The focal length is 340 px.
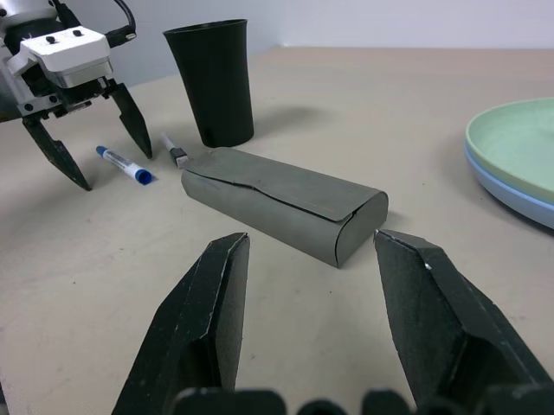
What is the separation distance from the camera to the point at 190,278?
0.074 m

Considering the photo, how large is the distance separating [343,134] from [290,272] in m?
0.205

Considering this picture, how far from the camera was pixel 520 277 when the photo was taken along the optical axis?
17.4cm

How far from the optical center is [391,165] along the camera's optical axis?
0.930 ft

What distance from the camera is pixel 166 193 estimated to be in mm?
301

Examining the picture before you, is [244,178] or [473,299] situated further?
[244,178]

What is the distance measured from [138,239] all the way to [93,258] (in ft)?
0.104

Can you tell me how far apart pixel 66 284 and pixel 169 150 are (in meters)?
0.195

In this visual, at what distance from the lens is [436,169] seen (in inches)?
10.68

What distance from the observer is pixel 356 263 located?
19.7cm

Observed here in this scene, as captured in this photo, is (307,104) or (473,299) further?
(307,104)

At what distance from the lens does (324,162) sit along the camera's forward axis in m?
0.305

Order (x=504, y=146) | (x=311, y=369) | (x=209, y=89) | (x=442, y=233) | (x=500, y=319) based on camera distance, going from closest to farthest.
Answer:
(x=500, y=319) < (x=311, y=369) < (x=442, y=233) < (x=504, y=146) < (x=209, y=89)

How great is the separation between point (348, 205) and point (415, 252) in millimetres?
120

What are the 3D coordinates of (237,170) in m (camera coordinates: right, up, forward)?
(-0.025, 0.028, 0.255)

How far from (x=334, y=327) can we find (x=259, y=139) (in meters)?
0.253

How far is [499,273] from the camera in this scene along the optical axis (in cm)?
17.8

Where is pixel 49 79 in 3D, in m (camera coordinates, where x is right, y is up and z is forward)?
(-0.166, 0.096, 0.256)

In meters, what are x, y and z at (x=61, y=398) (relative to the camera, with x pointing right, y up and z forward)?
(-0.094, -0.085, 0.152)

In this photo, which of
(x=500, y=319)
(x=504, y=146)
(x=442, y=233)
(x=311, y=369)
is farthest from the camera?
(x=504, y=146)

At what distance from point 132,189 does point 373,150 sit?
0.224 m

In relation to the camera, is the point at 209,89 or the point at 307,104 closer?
the point at 209,89

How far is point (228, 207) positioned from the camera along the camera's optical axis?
251 mm
